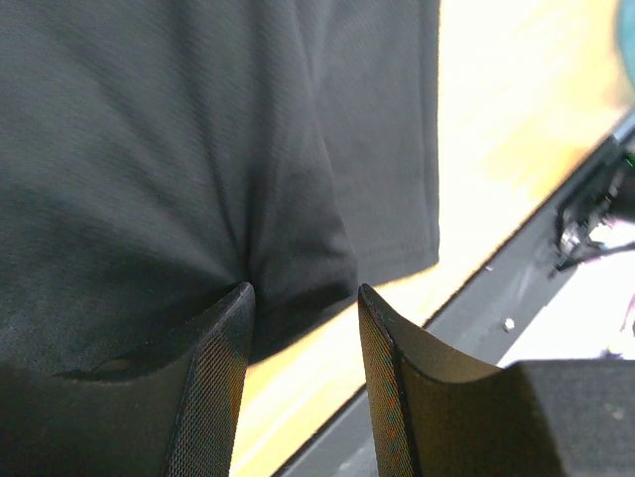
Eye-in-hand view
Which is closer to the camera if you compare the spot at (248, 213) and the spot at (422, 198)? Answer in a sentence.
Between the spot at (248, 213) and the spot at (422, 198), the lens is nearest to the spot at (248, 213).
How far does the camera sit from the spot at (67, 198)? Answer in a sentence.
The image puts the spot at (67, 198) at a depth of 105 millimetres.
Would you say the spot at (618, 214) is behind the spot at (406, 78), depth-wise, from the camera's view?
yes
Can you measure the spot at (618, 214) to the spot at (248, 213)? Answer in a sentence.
The Euclidean distance from the spot at (618, 214) to the spot at (248, 213) measures 371 millimetres.
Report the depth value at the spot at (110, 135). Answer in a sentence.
The spot at (110, 135) lies at roughly 108 millimetres from the camera.
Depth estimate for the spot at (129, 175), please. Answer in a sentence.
The depth at the spot at (129, 175) is 116 millimetres.
